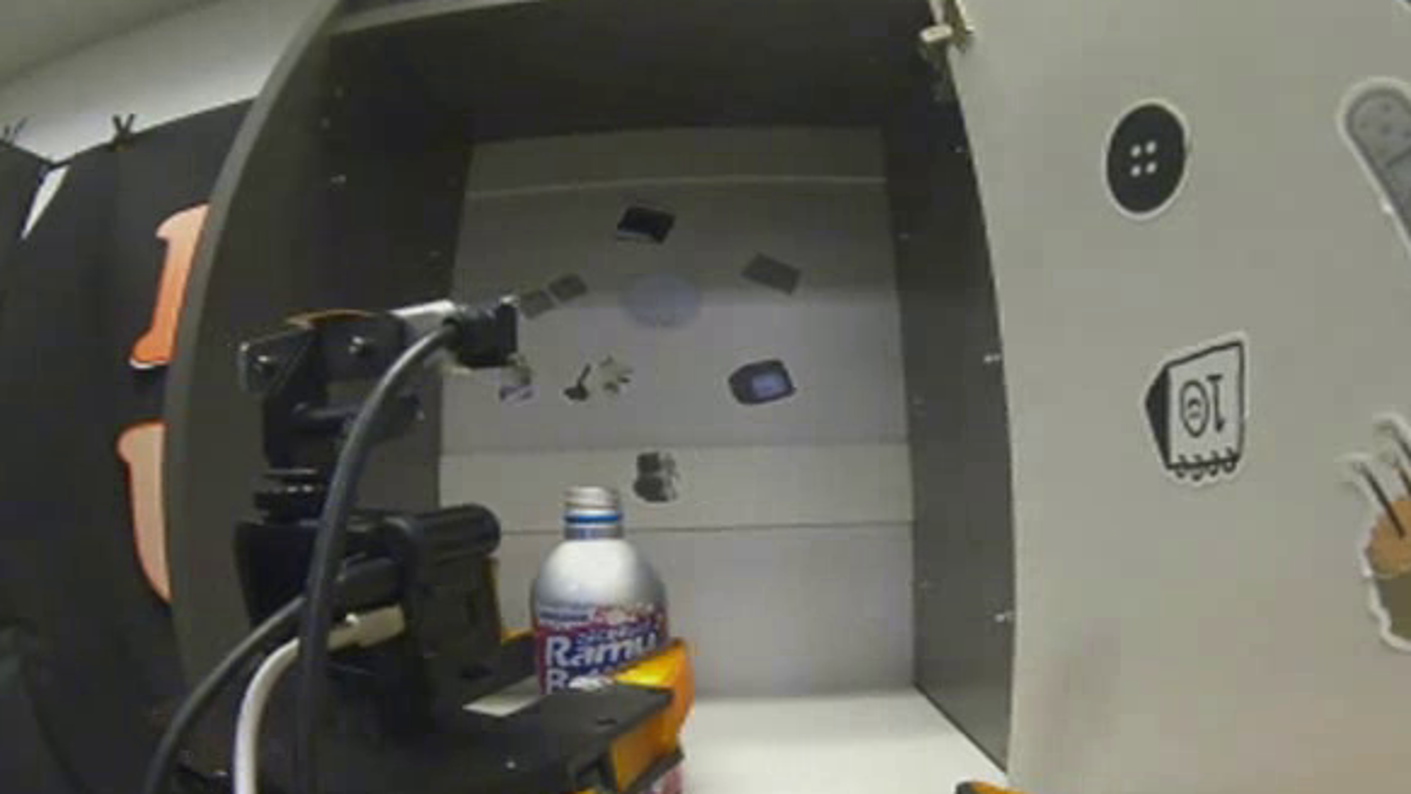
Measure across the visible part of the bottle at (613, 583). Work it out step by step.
Actual size ≈ 6.0 cm
Opposite edges: (534, 592), (659, 578)
Size in pixels = √((659 − 534)² + (592 − 578)²) = 126 px
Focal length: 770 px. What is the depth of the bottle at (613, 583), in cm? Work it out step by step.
Distance from the camera = focal length × actual size / size in pixels = 770 × 6.0 / 126 = 36.7 cm
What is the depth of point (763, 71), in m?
0.498
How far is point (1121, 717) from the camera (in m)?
0.215
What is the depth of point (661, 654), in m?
0.357
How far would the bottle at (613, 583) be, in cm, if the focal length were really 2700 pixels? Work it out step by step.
Distance from the camera = focal length × actual size / size in pixels = 2700 × 6.0 / 126 = 128.6 cm
